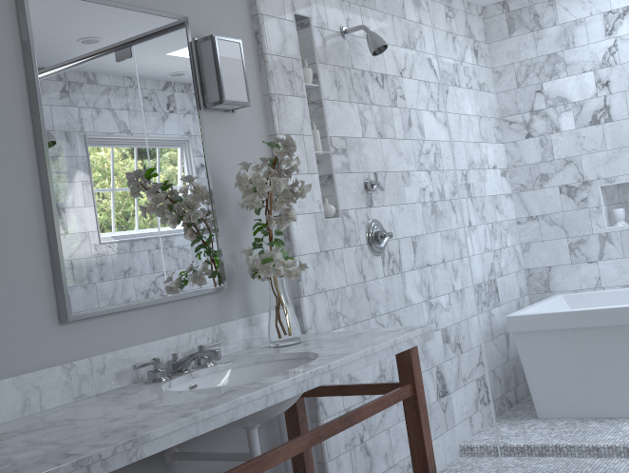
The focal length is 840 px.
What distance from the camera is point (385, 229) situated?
6267mm

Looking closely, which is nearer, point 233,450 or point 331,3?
point 233,450

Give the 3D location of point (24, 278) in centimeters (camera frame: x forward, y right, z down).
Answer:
(234, -79, 11)

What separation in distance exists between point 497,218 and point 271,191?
170 inches

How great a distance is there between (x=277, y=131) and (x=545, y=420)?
3.47m

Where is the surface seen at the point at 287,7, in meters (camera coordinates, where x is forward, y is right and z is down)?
(7.25, -0.23, -1.99)

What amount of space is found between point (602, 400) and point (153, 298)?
3.85m

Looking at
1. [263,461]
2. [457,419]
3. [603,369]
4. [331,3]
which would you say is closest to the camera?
[263,461]

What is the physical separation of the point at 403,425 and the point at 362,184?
1823 millimetres

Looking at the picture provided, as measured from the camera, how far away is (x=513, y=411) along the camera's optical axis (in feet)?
20.3

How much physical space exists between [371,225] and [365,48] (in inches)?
67.7

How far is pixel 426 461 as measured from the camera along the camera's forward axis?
2819mm

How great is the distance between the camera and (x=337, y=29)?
713 cm

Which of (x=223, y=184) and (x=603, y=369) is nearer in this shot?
(x=223, y=184)

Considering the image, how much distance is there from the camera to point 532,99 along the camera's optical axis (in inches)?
285

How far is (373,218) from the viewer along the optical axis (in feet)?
20.7

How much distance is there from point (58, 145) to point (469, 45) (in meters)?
5.73

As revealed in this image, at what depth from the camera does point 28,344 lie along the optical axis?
233 centimetres

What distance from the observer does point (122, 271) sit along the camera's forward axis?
8.53 ft

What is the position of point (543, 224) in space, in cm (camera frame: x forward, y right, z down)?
(683, 188, -10)

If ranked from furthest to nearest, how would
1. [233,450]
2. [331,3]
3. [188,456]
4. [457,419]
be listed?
[331,3]
[457,419]
[233,450]
[188,456]

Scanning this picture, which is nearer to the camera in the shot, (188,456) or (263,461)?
(263,461)

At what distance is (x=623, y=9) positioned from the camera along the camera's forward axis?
23.1 feet
